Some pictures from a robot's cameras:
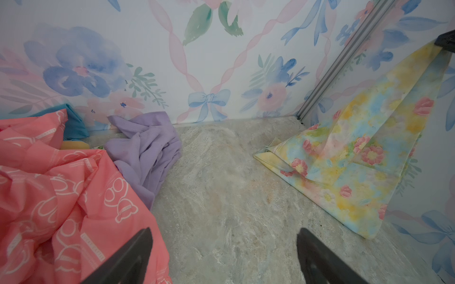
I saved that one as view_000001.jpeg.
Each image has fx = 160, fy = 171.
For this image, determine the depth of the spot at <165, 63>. 382 millimetres.
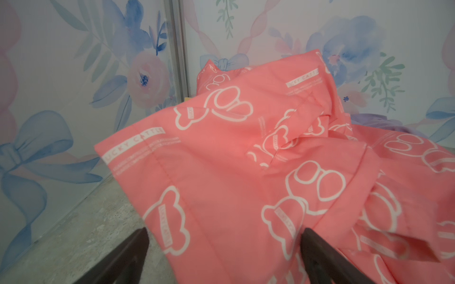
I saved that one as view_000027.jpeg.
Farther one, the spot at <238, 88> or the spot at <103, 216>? The spot at <103, 216>.
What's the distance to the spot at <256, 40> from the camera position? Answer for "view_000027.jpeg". 394 millimetres.
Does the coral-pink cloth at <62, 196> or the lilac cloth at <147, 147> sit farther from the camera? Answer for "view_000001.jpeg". The lilac cloth.
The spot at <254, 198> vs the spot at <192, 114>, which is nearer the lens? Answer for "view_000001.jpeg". The spot at <254, 198>.
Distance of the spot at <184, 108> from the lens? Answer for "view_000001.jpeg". 496 millimetres.
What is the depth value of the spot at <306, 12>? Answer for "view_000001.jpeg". 436 millimetres.
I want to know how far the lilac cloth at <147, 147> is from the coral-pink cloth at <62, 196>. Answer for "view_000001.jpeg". 158 millimetres.
